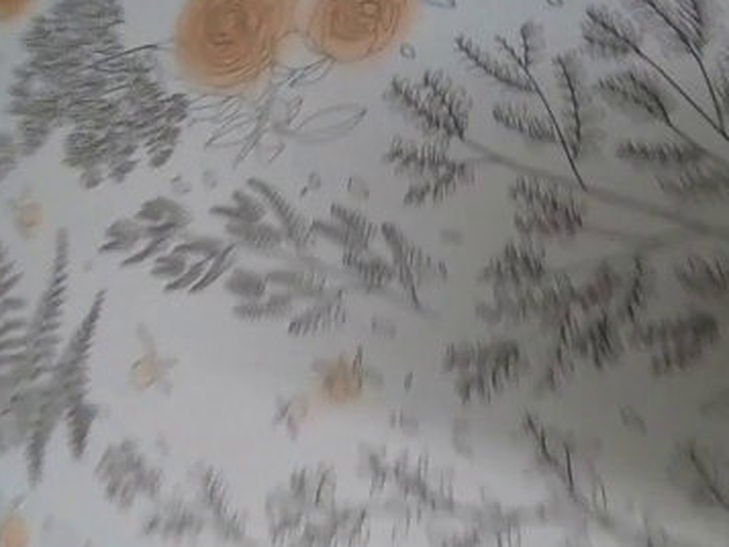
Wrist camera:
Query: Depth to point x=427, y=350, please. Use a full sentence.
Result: The distance from the camera to point x=427, y=350 is 7.3 inches.
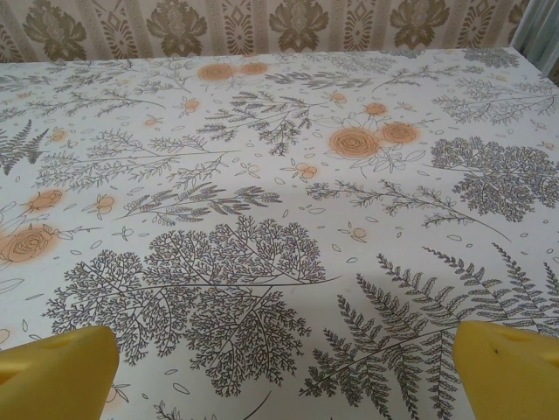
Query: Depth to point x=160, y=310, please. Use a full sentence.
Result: The distance from the camera to point x=160, y=310 is 7.2 inches.
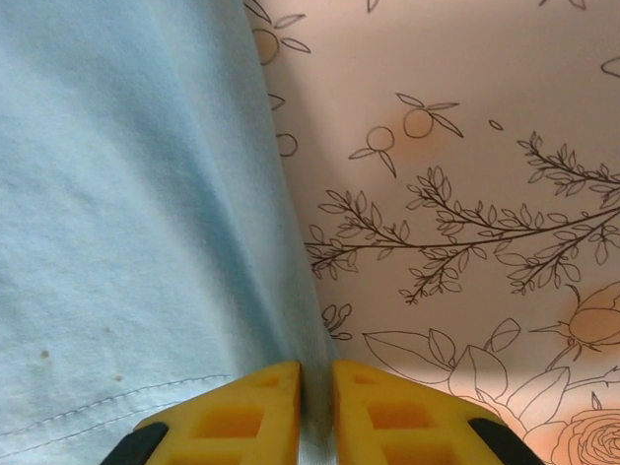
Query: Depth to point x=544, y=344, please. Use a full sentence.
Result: The distance from the camera to point x=544, y=344 is 3.8 inches.
